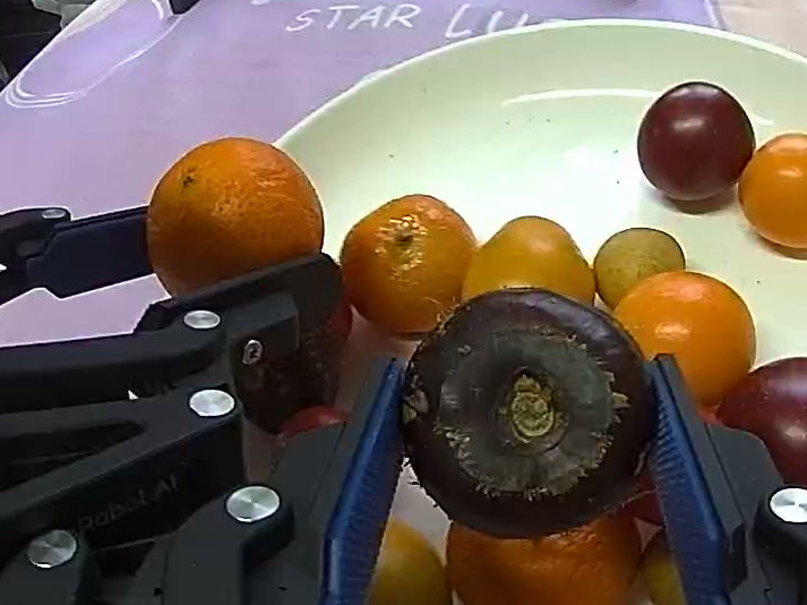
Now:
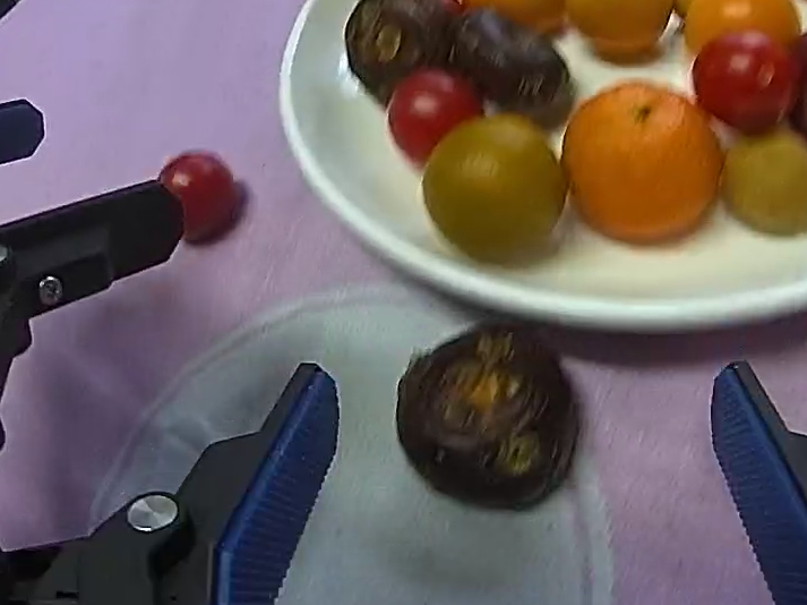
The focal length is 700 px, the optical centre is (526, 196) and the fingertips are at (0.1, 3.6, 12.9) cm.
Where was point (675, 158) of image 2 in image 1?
[580, 576]
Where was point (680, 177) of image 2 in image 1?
[586, 602]
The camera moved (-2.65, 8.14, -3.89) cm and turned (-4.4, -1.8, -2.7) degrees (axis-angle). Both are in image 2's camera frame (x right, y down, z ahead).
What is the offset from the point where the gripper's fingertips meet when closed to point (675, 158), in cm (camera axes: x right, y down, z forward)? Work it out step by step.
In image 1: (580, 576)
Lens distortion: too large to triangulate
Depth ≈ 17.5 cm
Right of the camera = (x − centre x) × depth ÷ focal length = (675 − 526) × 17.5 ÷ 700 = 3.7 cm
Down from the camera = (y − centre y) × depth ÷ focal length = (158 − 196) × 17.5 ÷ 700 = -0.9 cm
Offset = (right, down, depth) − fingertips = (3.7, -0.9, 17.5) − (0.1, 3.6, 12.9) = (3.6, -4.5, 4.6) cm
Between the fingers? no
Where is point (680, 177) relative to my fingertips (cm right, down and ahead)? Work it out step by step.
In image 1: (586, 602)
Lens distortion: too large to triangulate
Depth ≈ 17.6 cm
Right of the camera = (x − centre x) × depth ÷ focal length = (680 − 526) × 17.6 ÷ 700 = 3.9 cm
Down from the camera = (y − centre y) × depth ÷ focal length = (177 − 196) × 17.6 ÷ 700 = -0.5 cm
Offset = (right, down, depth) − fingertips = (3.9, -0.5, 17.6) − (0.1, 3.6, 12.9) = (3.8, -4.1, 4.7) cm
Between the fingers? no
